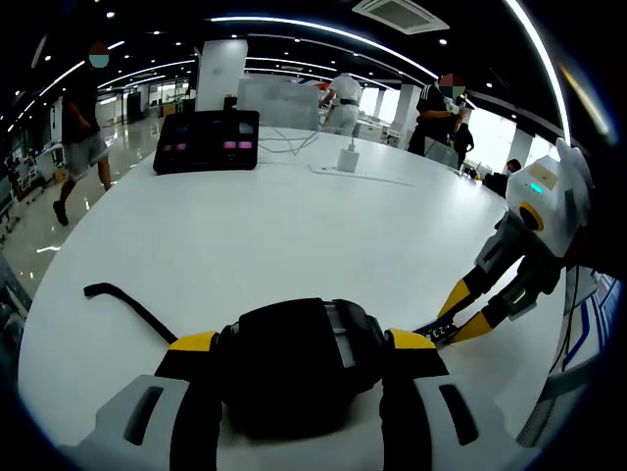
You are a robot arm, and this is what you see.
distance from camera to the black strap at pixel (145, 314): 11.6 cm
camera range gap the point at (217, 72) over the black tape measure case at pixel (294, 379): 332.2 cm
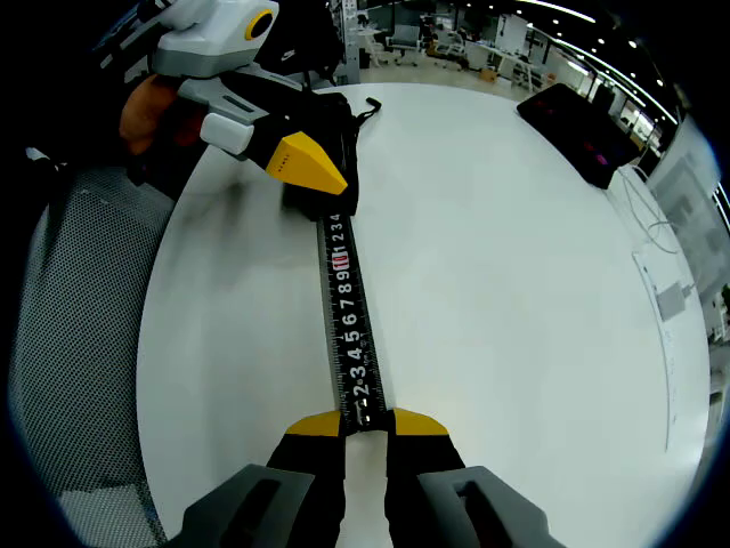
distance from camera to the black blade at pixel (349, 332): 12.4 cm
